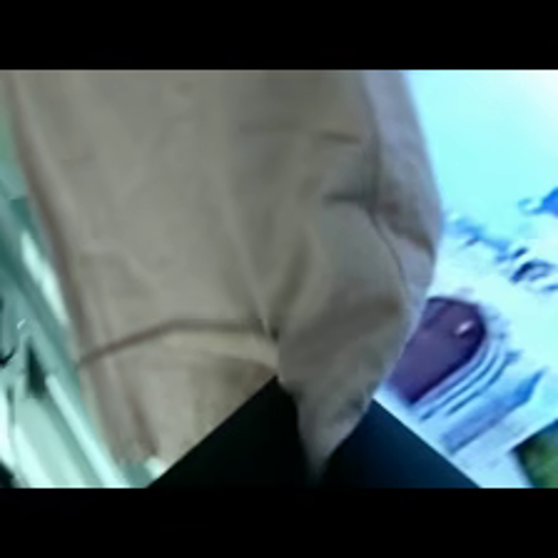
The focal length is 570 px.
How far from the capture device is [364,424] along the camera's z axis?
0.124 m

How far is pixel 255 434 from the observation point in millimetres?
118

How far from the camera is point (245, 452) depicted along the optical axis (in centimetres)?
11.1

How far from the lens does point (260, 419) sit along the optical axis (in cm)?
12.5

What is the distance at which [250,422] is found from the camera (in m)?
0.124

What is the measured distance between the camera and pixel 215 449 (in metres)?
0.112

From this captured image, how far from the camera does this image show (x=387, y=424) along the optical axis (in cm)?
12.4

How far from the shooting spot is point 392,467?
0.105 meters
